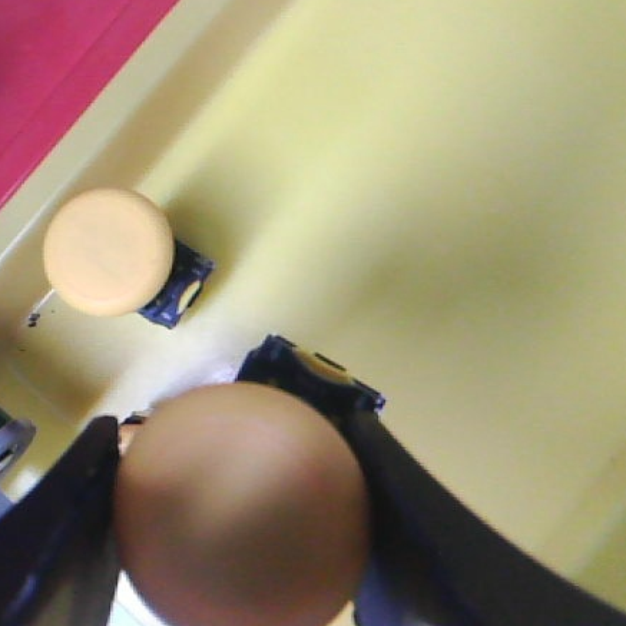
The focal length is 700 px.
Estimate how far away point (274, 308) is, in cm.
27.1
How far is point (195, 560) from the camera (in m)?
0.090
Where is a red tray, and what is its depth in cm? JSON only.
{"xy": [10, 53], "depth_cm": 29.6}
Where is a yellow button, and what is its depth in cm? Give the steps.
Pixel: (109, 242)
Edges: (43, 252), (172, 252)
Size in the image = 172 - 43 = 129 px
Real size: about 3.8 cm
Distance = focal length * real size / size in the image = 700 * 3.8 / 129 = 20.6 cm
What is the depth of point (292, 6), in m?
0.284
